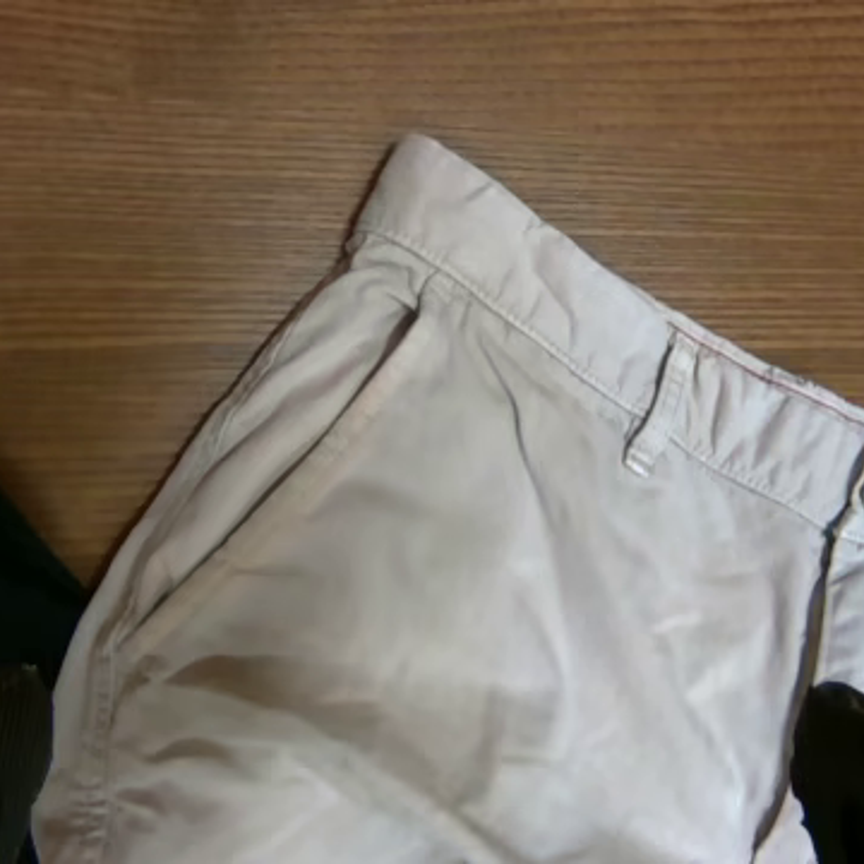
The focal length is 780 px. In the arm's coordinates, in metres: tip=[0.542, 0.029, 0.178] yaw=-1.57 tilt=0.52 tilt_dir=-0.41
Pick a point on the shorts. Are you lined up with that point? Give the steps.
Shorts: at (495, 553)
Spot straight below the gripper: (307, 540)
Gap right in the picture ≈ 0.069 m
Gap up in the picture ≈ -0.006 m
Picture right, in the arm's axes = (cos(yaw), sin(yaw)) = (cos(-1.57), sin(-1.57)) = (0.001, -1.000)
Picture up, in the arm's axes = (-sin(yaw), cos(yaw)) = (1.000, 0.001)
Move = gap right · picture right + gap up · picture up = 0.069 · (0.001, -1.000) + (-0.006) · (1.000, 0.001) = (-0.006, -0.069) m
New position = tip + move = (0.542, 0.029) + (-0.006, -0.069) = (0.536, -0.040) m
Length of the move = √((-0.006)² + (-0.069)²) = 0.069 m
Lined up (within 0.02 m)? 0.069 ≥ 0.02, so no
